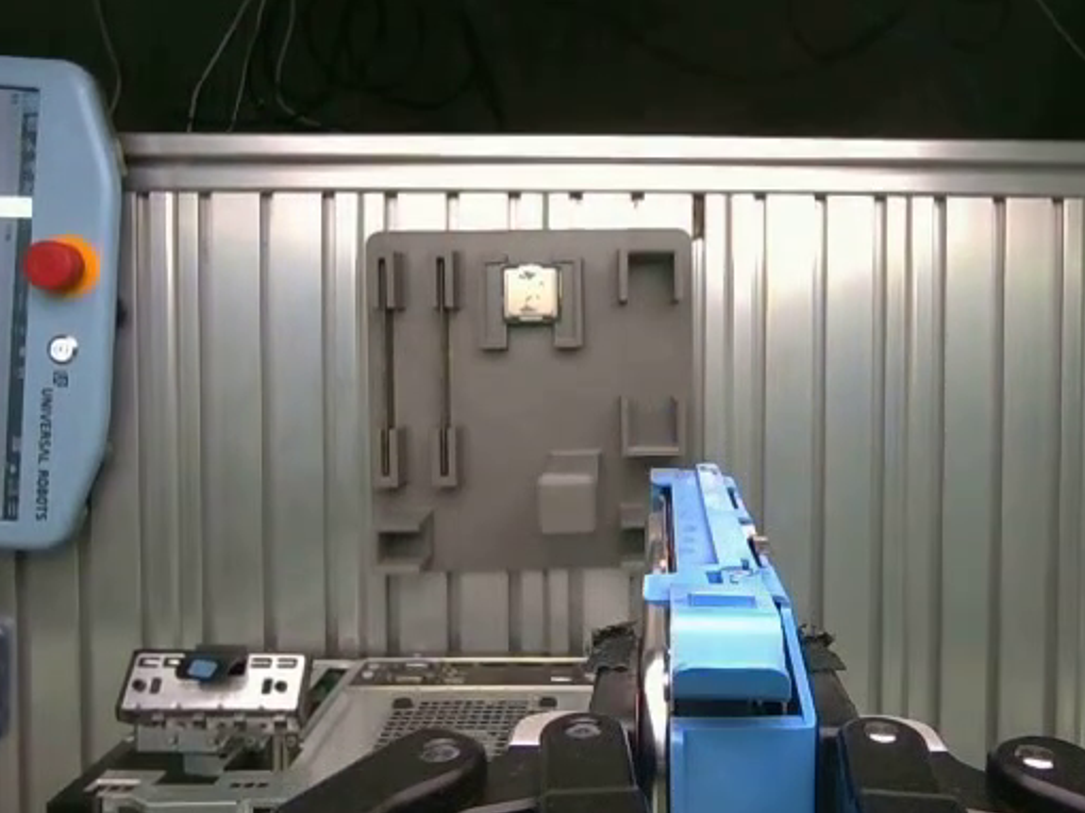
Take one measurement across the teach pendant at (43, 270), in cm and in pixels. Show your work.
Physical size ~ 29.4 cm
Endpoints: (43, 60), (43, 550)
Apparent size = 550 - 60 = 490 px
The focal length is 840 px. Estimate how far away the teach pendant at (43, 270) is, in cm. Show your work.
Depth = focal length * physical size / apparent size = 840 * 29.4 / 490 = 50.4 cm
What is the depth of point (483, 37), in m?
1.363
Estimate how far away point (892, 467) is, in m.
0.556
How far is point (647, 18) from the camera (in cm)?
136.8
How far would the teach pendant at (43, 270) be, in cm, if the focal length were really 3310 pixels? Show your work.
Depth = focal length * physical size / apparent size = 3310 * 29.4 / 490 = 198.6 cm
